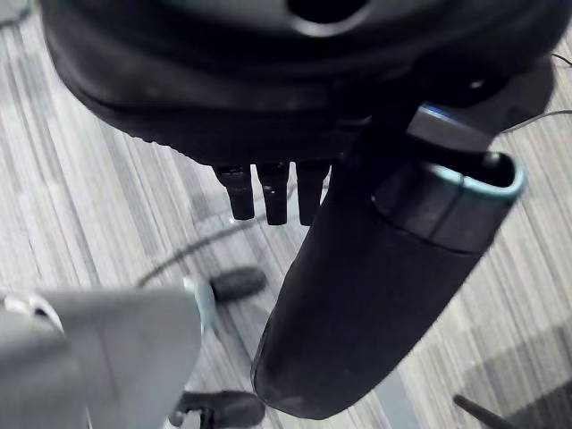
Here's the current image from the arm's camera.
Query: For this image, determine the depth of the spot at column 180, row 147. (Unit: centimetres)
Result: Roughly 7.2 centimetres from the viewpoint.
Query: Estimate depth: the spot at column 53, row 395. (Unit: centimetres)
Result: Looks like 15.5 centimetres.
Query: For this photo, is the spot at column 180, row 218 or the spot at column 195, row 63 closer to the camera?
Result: It's the spot at column 195, row 63.
